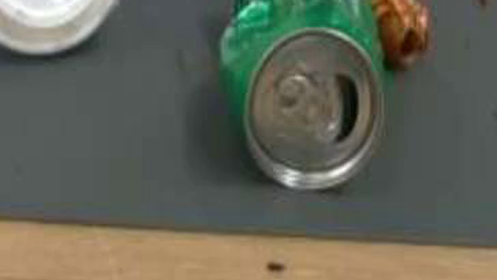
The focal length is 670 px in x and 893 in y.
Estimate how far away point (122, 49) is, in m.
0.353
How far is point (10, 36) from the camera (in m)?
0.327
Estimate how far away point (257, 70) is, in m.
0.252
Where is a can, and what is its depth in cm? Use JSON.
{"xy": [299, 43], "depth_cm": 24.6}
